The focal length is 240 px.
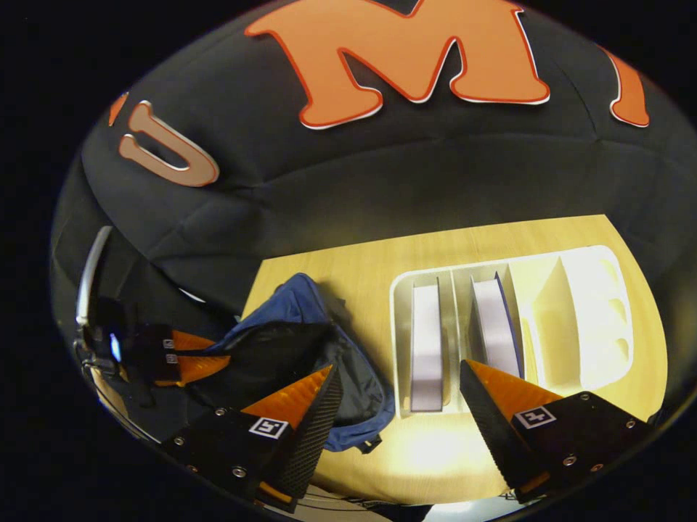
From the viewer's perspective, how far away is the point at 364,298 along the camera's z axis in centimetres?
53.2

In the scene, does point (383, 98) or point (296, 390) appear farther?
point (383, 98)

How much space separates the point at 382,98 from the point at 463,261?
0.41m

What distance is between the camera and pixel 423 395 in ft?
0.55

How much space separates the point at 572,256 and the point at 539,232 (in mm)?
274

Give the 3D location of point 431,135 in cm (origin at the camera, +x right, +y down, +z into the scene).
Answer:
(11.4, -21.7, 28.7)

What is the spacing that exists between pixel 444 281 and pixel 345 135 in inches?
11.23

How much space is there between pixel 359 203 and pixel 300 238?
0.761 feet

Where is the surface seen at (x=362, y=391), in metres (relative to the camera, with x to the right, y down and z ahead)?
(0.015, 0.263, 0.355)

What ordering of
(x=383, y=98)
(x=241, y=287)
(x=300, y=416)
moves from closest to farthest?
(x=300, y=416), (x=383, y=98), (x=241, y=287)

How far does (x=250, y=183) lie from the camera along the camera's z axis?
1.370ft

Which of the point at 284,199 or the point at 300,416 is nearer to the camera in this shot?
the point at 300,416

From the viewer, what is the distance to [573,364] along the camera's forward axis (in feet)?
0.54

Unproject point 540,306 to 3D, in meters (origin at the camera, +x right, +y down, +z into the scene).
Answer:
(0.332, 0.091, 0.301)

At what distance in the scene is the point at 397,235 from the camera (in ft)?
1.90

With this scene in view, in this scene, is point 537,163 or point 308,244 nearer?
point 537,163

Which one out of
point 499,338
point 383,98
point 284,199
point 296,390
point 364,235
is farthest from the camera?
point 364,235

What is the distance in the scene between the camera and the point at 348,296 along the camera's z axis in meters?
0.56

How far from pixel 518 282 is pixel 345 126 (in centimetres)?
37.3

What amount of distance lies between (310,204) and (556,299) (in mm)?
499

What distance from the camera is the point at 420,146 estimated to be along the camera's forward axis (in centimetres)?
31.4

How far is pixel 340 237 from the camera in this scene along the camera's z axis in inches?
24.09

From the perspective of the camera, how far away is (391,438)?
33.3 cm
